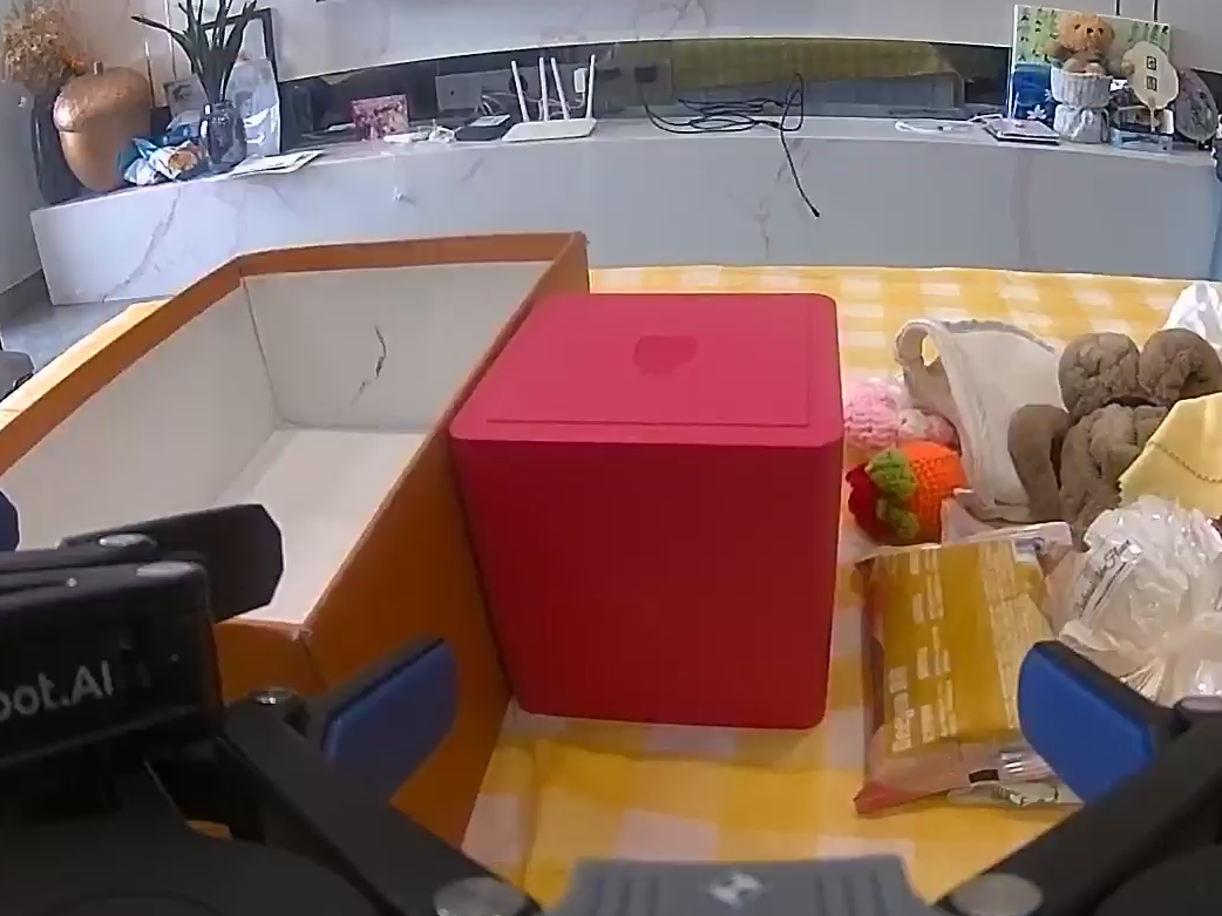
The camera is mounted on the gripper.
Pretend the robot grabs the brown plush and brings it to the red box seen at (656, 506). Does the gripper carry it left or right in the frame? Answer: left
If the robot picked up the brown plush and set it down at the red box seen at (656, 506), would the object move farther from the camera or closer to the camera? Answer: closer
Is the gripper opening of 180 mm too narrow to fit around the red box seen at (656, 506)? Answer yes or no. Answer: No
